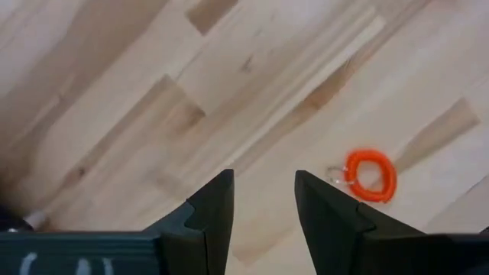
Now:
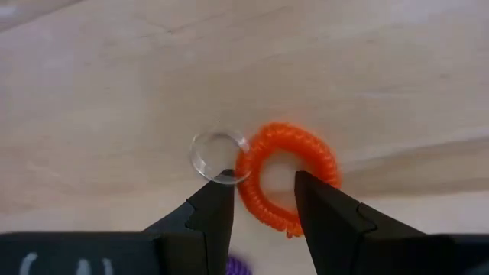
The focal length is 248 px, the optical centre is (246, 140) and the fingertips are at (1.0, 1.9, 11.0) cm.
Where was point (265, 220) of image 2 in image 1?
[367, 198]
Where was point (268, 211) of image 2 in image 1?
[368, 194]
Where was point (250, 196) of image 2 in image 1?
[356, 189]
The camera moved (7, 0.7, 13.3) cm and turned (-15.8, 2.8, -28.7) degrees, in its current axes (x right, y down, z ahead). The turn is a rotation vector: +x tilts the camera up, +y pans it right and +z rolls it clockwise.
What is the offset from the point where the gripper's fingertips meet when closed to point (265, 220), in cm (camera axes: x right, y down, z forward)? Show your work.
In image 1: (367, 198)
Lens distortion: small
Corrected for the turn = (367, 198) rotated by (15.8, -2.8, 28.7) degrees = (324, 175)
Shift in x = 324 - 265 = 59 px
Pixels from centre = 324 - 246 = 78 px
Depth = (focal length × move right - pixels from centre × move ahead) / shift = (248 × 7 - 78 × 13.3) / 59 = (1736 - 1037.4) / 59 = 698.6 / 59 = 11.8 cm
Right of the camera = (x - centre x) × depth / focal length = (265 - 246) × 11.8 / 248 = 0.9 cm
Down from the camera = (y - centre y) × depth / focal length = (220 - 140) × 11.8 / 248 = 3.8 cm
From the fingertips = (right, down, depth) - fingertips = (0.9, 3.8, 11.8) - (1.0, 1.9, 11.0) = (-0.1, 1.9, 0.8) cm
Would the fingertips close on that exact spot? no
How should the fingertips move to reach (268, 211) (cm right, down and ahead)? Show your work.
In image 1: (368, 194)
Lens distortion: small
Corrected for the turn = (368, 194) rotated by (15.8, -2.8, 28.7) degrees = (326, 172)
Shift in x = 326 - 268 = 58 px
Pixels from centre = 326 - 246 = 80 px
Depth = (focal length × move right - pixels from centre × move ahead) / shift = (248 × 7 - 80 × 13.3) / 58 = (1736 - 1064) / 58 = 672 / 58 = 11.6 cm
Right of the camera = (x - centre x) × depth / focal length = (268 - 246) × 11.6 / 248 = 1.0 cm
Down from the camera = (y - centre y) × depth / focal length = (211 - 140) × 11.6 / 248 = 3.3 cm
From the fingertips = (right, down, depth) - fingertips = (1.0, 3.3, 11.6) - (1.0, 1.9, 11.0) = (0.0, 1.4, 0.6) cm
Would the fingertips close on that exact spot? maybe
